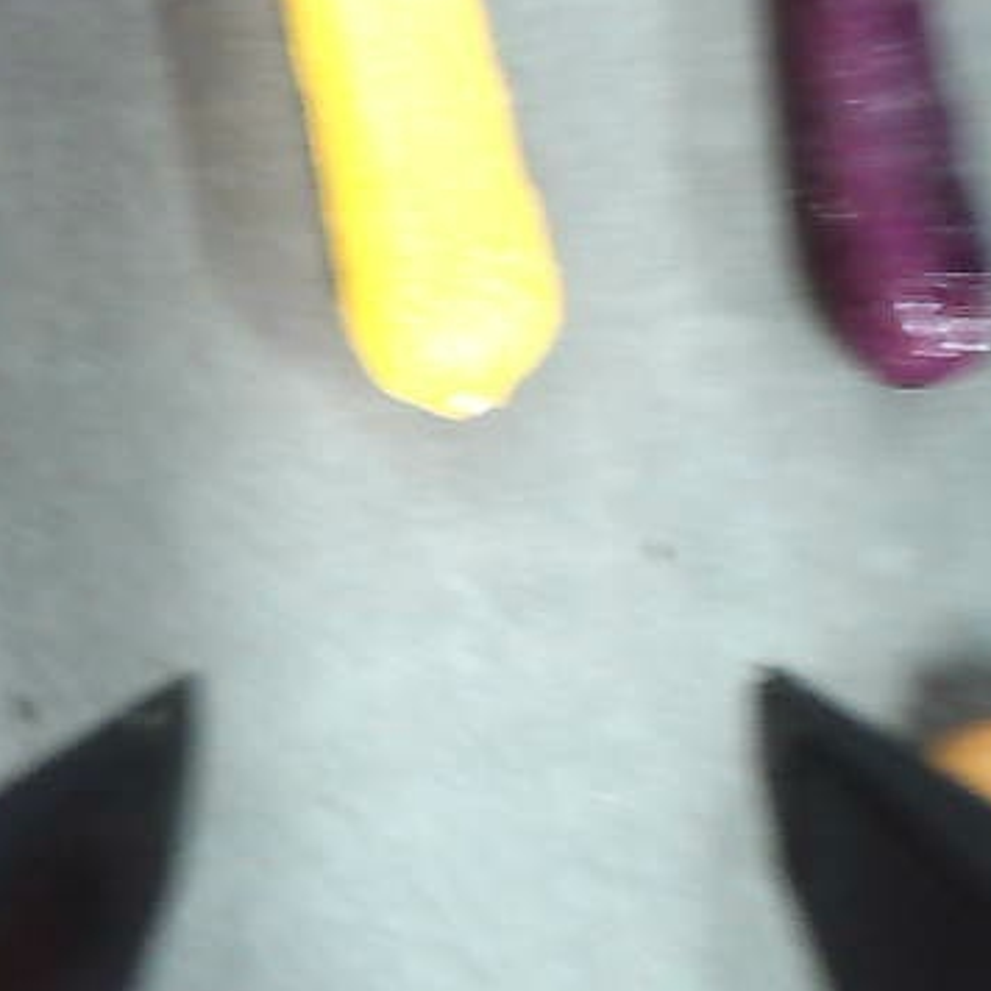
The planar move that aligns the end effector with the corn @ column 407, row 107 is 1 centimetre to the left and 5 centimetres up.
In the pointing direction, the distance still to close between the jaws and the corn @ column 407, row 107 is 16 centimetres.
